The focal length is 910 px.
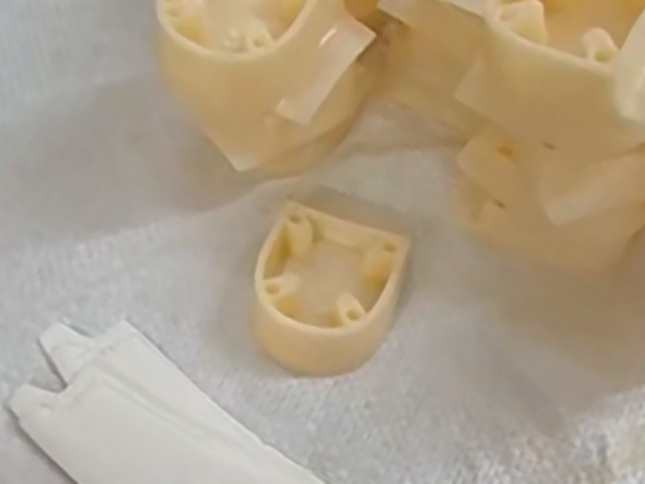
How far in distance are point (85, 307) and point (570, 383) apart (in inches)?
6.42

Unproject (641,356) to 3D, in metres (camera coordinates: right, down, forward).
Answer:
(0.106, 0.038, 0.298)

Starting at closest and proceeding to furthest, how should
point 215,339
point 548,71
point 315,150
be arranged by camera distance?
point 548,71 → point 215,339 → point 315,150

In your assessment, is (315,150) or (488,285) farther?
(315,150)

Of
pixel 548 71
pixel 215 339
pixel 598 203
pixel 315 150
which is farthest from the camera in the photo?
pixel 315 150

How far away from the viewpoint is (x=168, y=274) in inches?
12.43

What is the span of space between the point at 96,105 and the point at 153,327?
0.321ft

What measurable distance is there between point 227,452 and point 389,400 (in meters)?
0.055

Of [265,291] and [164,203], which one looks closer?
[265,291]

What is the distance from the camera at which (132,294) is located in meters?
0.311

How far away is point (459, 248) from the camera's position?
0.319 m

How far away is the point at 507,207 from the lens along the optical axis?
311mm

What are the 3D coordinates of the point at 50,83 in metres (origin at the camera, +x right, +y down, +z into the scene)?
(-0.106, -0.062, 0.357)

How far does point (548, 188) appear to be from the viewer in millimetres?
276

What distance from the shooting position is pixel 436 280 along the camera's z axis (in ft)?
1.029

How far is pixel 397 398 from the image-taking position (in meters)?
0.293

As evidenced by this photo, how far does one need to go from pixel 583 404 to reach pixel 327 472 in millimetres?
84

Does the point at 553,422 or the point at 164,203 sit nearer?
the point at 553,422

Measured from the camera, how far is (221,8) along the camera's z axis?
29.3 cm

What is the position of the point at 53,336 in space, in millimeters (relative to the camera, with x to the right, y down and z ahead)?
(-90, 32, 301)

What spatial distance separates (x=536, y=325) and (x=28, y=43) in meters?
0.227

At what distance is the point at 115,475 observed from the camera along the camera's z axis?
27.6 cm
